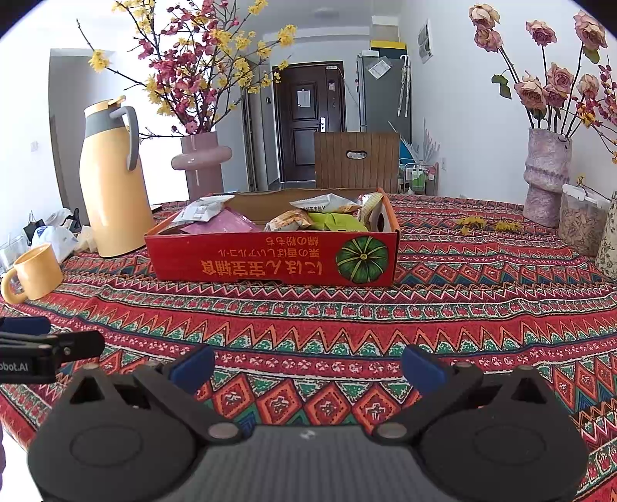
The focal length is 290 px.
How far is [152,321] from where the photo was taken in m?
0.292

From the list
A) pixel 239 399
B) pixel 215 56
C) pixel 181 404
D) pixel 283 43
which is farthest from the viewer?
pixel 215 56

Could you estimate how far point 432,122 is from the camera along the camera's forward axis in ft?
6.210

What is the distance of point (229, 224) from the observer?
1.256 feet

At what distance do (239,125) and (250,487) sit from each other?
3.754 metres

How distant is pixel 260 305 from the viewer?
1.026ft

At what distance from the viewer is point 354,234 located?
0.298 meters

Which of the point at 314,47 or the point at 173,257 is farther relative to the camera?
the point at 314,47

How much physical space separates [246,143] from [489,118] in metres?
3.057

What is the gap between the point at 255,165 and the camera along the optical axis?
369.7cm

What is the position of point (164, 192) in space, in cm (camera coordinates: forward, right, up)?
(269.7, -154.5, 91.7)

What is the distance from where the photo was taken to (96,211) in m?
0.427

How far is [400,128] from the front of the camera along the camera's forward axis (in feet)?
8.838

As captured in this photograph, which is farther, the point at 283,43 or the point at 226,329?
the point at 283,43

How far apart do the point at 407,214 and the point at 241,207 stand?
342 millimetres

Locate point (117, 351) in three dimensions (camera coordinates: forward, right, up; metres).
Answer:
(0.244, -0.200, -0.076)
